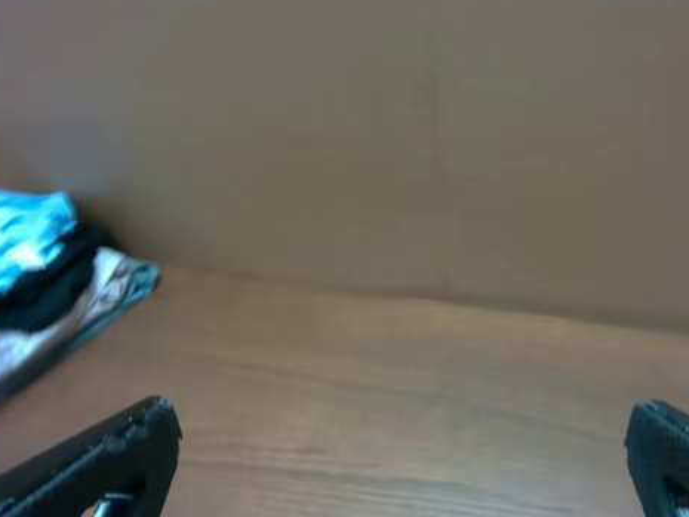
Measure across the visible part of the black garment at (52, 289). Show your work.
Physical size ≈ 6.6 cm
Endpoints: (37, 271), (70, 309)
Size in pixels = sqrt((70 - 37)^2 + (309 - 271)^2) = 50 px
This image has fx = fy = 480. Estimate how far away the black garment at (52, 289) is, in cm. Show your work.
Distance = focal length * physical size / size in pixels = 480 * 6.6 / 50 = 63.4 cm
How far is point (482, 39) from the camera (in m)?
0.461
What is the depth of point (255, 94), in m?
0.554
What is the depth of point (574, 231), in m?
0.579
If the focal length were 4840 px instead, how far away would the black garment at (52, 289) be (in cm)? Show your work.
Distance = focal length * physical size / size in pixels = 4840 * 6.6 / 50 = 638.9 cm
